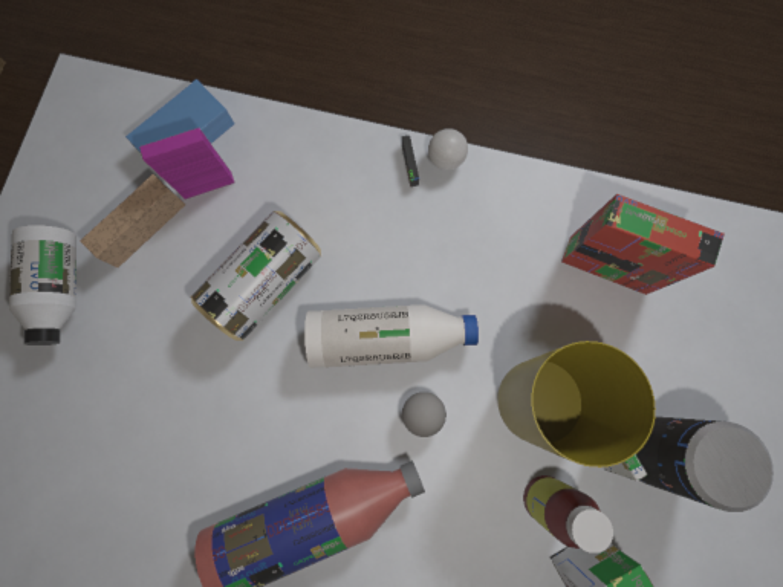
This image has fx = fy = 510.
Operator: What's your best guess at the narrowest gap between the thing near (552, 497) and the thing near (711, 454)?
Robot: approximately 0.062 meters
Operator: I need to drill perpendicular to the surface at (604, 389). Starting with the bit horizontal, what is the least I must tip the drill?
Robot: approximately 1°
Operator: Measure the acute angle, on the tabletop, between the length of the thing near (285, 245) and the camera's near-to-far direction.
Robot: approximately 44°
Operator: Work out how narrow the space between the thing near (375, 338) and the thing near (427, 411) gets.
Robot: approximately 0.029 meters
